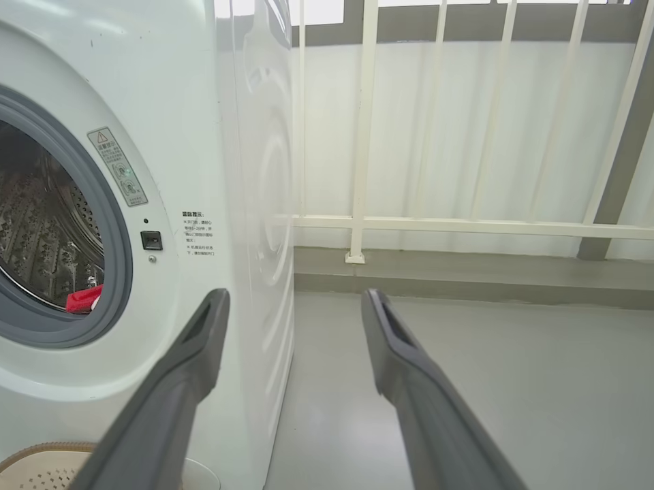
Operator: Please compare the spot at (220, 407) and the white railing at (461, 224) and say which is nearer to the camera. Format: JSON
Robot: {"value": "spot at (220, 407)"}
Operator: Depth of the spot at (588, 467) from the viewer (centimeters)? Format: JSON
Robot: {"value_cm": 64.5}
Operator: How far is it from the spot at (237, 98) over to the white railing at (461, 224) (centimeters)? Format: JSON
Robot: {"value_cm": 114.0}
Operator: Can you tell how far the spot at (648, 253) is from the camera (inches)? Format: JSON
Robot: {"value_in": 56.3}
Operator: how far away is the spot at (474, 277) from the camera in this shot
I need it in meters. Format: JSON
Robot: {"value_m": 1.257}
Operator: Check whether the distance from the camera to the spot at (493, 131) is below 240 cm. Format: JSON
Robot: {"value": true}
